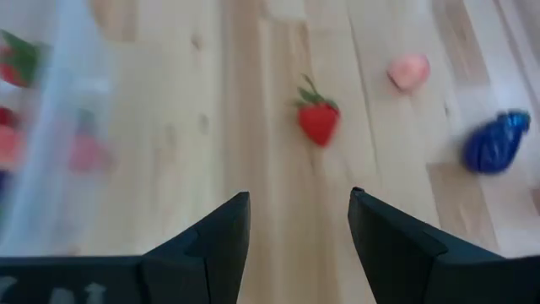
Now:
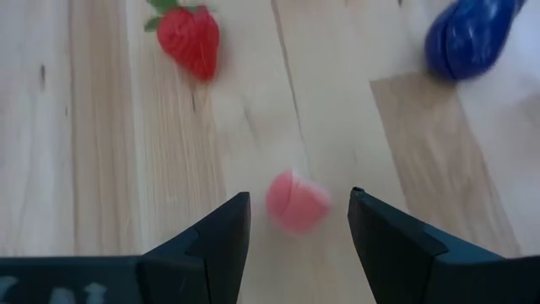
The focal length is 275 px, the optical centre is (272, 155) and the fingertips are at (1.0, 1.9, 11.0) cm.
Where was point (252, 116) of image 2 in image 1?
[350, 174]
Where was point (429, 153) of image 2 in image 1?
[460, 216]
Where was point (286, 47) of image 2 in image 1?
[373, 131]
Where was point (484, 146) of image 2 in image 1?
[495, 218]
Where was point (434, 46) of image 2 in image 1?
[472, 151]
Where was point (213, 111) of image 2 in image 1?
[324, 167]
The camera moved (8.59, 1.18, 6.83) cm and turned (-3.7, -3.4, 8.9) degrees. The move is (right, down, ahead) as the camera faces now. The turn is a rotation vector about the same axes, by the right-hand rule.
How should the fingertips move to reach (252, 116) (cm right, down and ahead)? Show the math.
In image 1: (350, 174)
Lens distortion: small
Without the rotation = (350, 174) rotated by (3.7, 3.4, -8.9) degrees = (368, 143)
Parallax in x = 368 - 252 = 116 px
Pixels from centre = 368 - 272 = 96 px
Depth = (focal length * move right - pixels from centre * move ahead) / parallax = (275 * 8.59 - 96 * 6.83) / 116 = (2362.25 - 655.68) / 116 = 1706.57 / 116 = 14.7 cm
Right of the camera = (x - centre x) * depth / focal length = (252 - 272) * 14.7 / 275 = -1.1 cm
Down from the camera = (y - centre y) * depth / focal length = (116 - 155) * 14.7 / 275 = -2.1 cm
Offset = (right, down, depth) - fingertips = (-1.1, -2.1, 14.7) - (1.0, 1.9, 11.0) = (-2.1, -4.0, 3.7) cm
Between the fingers? no
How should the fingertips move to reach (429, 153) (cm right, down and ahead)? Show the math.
In image 1: (460, 216)
Lens distortion: small
Without the rotation = (460, 216) rotated by (3.7, 3.4, -8.9) degrees = (489, 168)
Parallax in x = 489 - 429 = 60 px
Pixels from centre = 489 - 272 = 217 px
Depth = (focal length * move right - pixels from centre * move ahead) / parallax = (275 * 8.59 - 217 * 6.83) / 60 = (2362.25 - 1482.11) / 60 = 880.14 / 60 = 14.7 cm
Right of the camera = (x - centre x) * depth / focal length = (429 - 272) * 14.7 / 275 = 8.4 cm
Down from the camera = (y - centre y) * depth / focal length = (153 - 155) * 14.7 / 275 = -0.1 cm
Offset = (right, down, depth) - fingertips = (8.4, -0.1, 14.7) - (1.0, 1.9, 11.0) = (7.4, -2.0, 3.7) cm
Between the fingers? no
